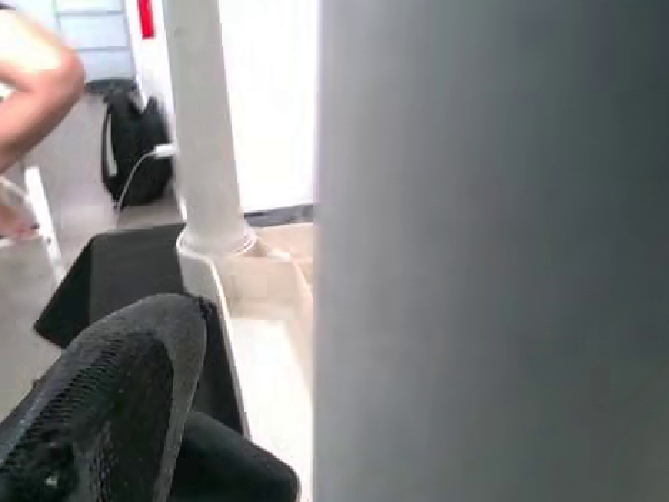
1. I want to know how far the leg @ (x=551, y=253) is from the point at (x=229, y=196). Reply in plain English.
They're about 15.4 in apart.
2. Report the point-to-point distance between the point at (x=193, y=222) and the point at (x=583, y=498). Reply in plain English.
Looks like 15.3 in.
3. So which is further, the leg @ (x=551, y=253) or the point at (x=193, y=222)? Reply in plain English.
Probably the point at (x=193, y=222).
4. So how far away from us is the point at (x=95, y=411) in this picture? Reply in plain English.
That's 2.5 in.
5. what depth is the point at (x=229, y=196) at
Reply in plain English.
The camera is 16.3 in from the point at (x=229, y=196).
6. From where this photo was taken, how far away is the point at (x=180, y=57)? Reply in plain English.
Around 14.8 in.
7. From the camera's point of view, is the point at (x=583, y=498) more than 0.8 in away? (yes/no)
Yes
